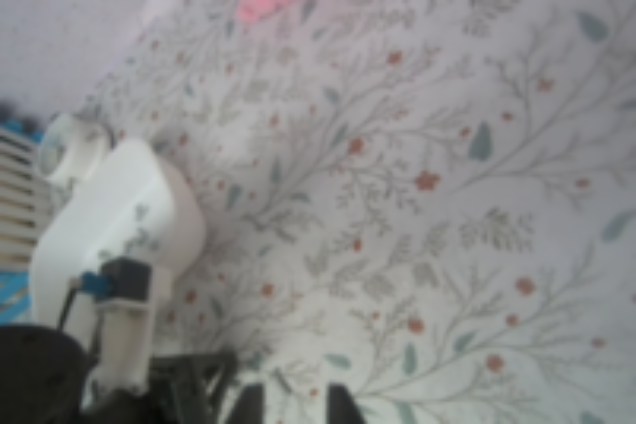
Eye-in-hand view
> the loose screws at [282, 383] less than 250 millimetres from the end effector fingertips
yes
